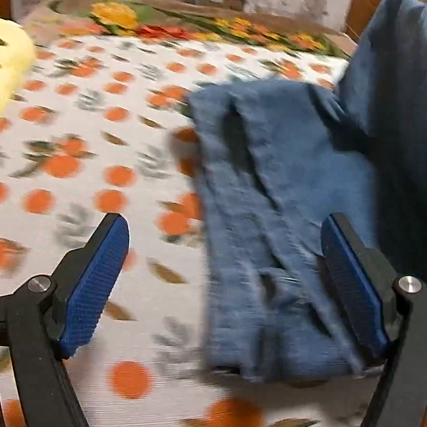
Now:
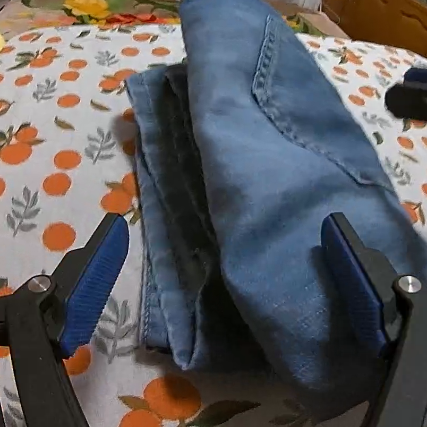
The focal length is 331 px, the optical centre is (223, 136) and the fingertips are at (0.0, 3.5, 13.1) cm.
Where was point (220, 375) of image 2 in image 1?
[285, 395]
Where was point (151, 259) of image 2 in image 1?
[218, 280]
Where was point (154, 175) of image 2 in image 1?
[219, 195]
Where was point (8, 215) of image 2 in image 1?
[57, 231]
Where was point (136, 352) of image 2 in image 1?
[203, 374]
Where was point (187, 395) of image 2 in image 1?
[249, 415]
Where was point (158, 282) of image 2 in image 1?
[226, 302]
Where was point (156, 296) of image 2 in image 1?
[224, 317]
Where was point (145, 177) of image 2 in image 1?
[208, 196]
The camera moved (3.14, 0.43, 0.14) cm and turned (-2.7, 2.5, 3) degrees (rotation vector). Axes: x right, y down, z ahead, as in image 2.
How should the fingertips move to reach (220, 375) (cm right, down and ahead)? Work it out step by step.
In image 1: (285, 395)
Lens distortion: too large to triangulate
Depth: about 13.1 cm
Right of the camera: about -0.1 cm
Down from the camera: about 11.7 cm
Offset = (right, down, depth) - fingertips = (-0.1, 11.7, 13.1) - (0.0, 3.5, 13.1) = (-0.1, 8.2, 0.0) cm
Would closing now pinch that exact spot? no
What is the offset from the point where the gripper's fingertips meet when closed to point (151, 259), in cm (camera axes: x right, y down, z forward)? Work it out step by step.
In image 1: (218, 280)
Lens distortion: large, but it mostly cancels out here
Corrected for the turn = (218, 280) rotated by (2.7, -2.5, -3) degrees = (211, 262)
Parallax in x = 211 - 151 = 60 px
Pixels from centre = 211 - 223 = -12 px
Depth = (focal length * move right - pixels from centre * move ahead) / parallax = (331 * 3.14 - (-12) * 0.14) / 60 = (1039.34 - (-1.68)) / 60 = 1041.02 / 60 = 17.4 cm
Right of the camera: about -4.0 cm
Down from the camera: about 6.8 cm
Offset = (right, down, depth) - fingertips = (-4.0, 6.8, 17.4) - (0.0, 3.5, 13.1) = (-4.0, 3.3, 4.3) cm
Would closing now pinch that exact spot? no
